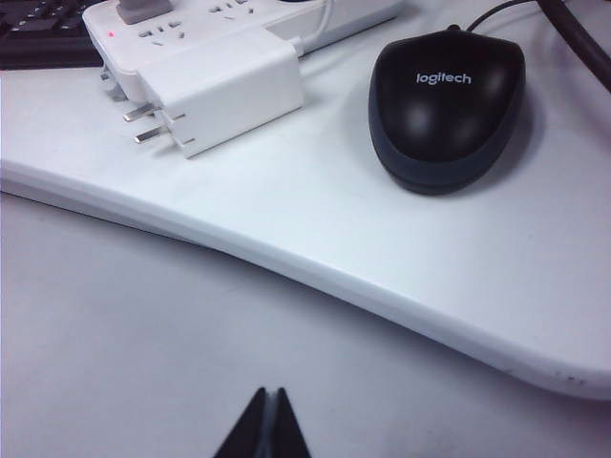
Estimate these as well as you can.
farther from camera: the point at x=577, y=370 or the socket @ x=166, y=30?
socket @ x=166, y=30

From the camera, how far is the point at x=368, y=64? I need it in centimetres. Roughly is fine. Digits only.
25

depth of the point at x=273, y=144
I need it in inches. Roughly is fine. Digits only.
8

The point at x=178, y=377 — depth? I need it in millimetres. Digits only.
187

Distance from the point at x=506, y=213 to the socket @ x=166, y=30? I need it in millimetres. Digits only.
199

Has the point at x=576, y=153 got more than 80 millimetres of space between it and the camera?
yep

